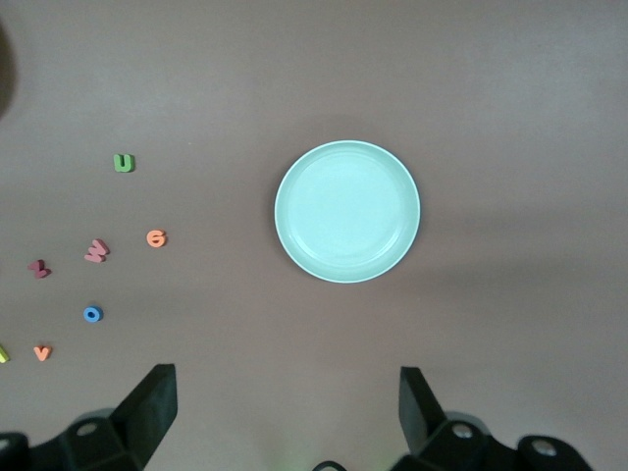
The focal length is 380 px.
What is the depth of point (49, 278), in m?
0.580
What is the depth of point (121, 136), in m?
0.527
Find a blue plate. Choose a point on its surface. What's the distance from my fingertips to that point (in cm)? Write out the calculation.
Where the fingertips would meet: pixel (291, 375), depth ≈ 16.4 cm
Blue plate: pixel (347, 206), depth ≈ 53.7 cm
Ahead = object depth − fingertip depth = 53.7 − 16.4 = 37.3 cm
Right of the fingertips ≈ 5.5 cm
Down from the fingertips ≈ -10.3 cm
Total distance = √(ahead² + right² + down²) = √(37.3² + 5.5² + (-10.3)²) = 39.1 cm
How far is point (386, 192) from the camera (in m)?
0.529
